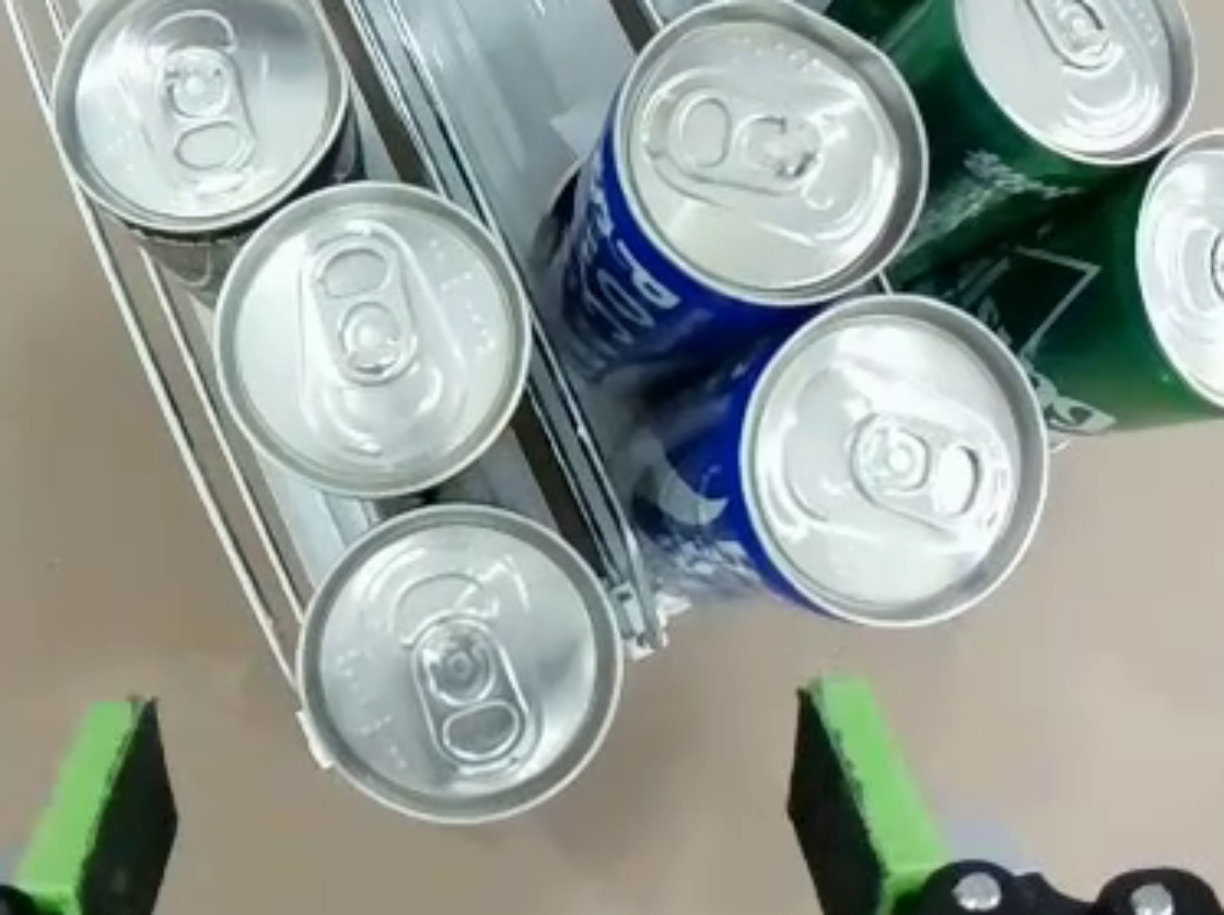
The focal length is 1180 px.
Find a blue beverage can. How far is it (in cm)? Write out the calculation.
Position in the image: (854, 473)
Edge pixels: (826, 613), (857, 300)
Apparent size = √((857 − 826)² + (613 − 300)²) = 315 px
Physical size ≈ 4.9 cm
Distance = focal length × physical size ÷ apparent size = 1180 × 4.9 ÷ 315 = 18.4 cm
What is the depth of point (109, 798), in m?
0.120
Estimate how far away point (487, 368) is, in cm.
19.1
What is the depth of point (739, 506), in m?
0.177
